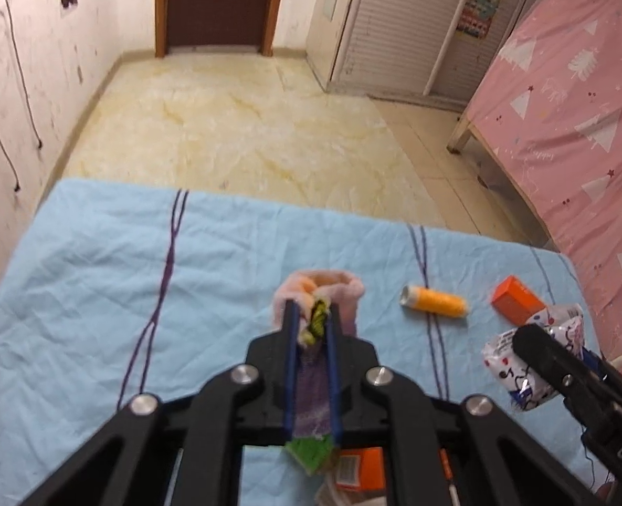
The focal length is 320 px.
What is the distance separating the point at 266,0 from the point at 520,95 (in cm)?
179.3

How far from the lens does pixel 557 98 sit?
3.471 ft

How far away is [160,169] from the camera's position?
1277 millimetres

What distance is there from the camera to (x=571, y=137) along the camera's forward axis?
1.035 metres

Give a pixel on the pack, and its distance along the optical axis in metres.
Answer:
[505, 361], 0.142 metres

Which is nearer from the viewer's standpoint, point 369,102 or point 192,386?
point 192,386

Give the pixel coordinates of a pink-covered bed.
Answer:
(621, 116)

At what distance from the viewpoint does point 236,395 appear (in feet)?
0.239

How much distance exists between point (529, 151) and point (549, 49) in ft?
1.834

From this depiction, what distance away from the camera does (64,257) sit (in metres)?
0.193

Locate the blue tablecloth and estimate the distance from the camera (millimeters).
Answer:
(96, 285), 191 millimeters

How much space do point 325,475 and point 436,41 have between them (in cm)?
232.1

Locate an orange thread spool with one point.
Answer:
(434, 301)

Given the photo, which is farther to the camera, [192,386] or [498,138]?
[498,138]

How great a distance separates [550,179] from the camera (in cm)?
117.2

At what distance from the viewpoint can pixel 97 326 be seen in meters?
0.176

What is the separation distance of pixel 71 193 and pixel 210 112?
1.568m

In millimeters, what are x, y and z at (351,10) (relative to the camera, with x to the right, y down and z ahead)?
(233, -1369, 1453)

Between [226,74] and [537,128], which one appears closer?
[537,128]

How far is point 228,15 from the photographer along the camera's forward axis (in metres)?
1.816

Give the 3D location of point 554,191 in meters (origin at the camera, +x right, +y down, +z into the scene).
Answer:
(1.117, -0.267, 1.159)
